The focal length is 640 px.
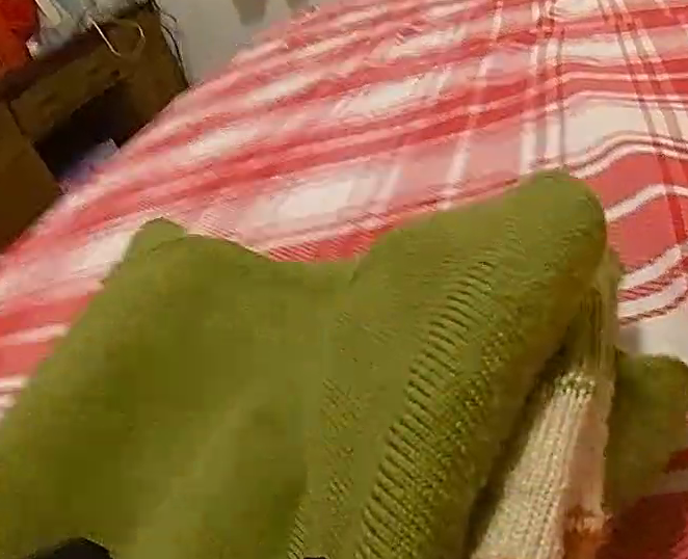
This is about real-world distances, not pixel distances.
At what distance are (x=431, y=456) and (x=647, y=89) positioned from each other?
1.059 feet

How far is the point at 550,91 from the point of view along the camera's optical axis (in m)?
0.376

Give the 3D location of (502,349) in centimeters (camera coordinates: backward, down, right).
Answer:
(-10.4, 1.1, 2.6)

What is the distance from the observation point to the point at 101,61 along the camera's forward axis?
6.567ft

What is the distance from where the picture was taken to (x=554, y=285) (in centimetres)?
11.2

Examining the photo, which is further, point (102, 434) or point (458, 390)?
point (102, 434)

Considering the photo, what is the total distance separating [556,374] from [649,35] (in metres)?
0.417

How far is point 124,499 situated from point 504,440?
0.140 m

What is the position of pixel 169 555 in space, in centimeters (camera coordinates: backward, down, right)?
(-16.2, 7.4, -5.0)

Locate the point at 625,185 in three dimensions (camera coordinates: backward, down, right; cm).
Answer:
(-25.4, -4.4, 11.7)

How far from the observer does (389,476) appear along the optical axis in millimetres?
94

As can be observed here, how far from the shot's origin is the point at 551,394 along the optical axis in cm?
10.7

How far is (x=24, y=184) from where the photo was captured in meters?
1.726

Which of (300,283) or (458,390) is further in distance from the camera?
(300,283)

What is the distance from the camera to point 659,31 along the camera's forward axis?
429 mm

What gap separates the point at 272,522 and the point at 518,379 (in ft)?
0.293

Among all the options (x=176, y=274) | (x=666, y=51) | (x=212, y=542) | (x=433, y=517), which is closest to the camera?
(x=433, y=517)

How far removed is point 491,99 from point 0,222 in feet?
5.395

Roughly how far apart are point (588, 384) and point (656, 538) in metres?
0.057

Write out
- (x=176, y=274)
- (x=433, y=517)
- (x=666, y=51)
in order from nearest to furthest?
(x=433, y=517), (x=176, y=274), (x=666, y=51)

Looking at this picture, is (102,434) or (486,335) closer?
(486,335)

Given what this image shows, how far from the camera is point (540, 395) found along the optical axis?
0.108 m

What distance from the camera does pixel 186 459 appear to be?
19.6 centimetres
